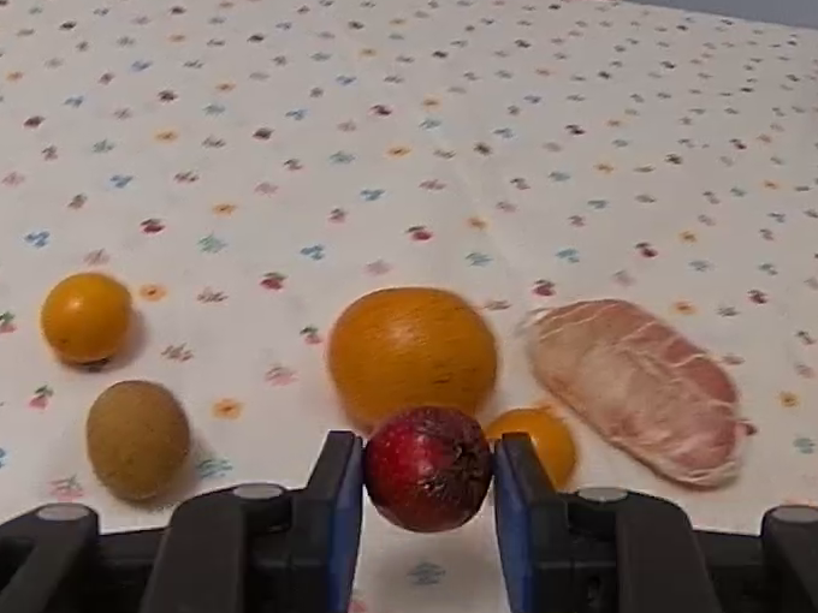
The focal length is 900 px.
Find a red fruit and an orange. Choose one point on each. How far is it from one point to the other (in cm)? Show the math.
Red fruit: at (426, 460), depth ≈ 14.6 cm
Orange: at (405, 347), depth ≈ 21.3 cm
Gap in the image plane ≈ 1.2 cm
Depth gap = 21.3 − 14.6 = 6.7 cm
Distance = √(gap in the image plane² + depth gap²) = √(1.2² + 6.7²) = 6.8 cm
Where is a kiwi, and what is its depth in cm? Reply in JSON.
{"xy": [138, 428], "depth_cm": 19.2}
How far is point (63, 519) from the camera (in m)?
0.10
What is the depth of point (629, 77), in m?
0.46
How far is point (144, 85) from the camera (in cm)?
35.1
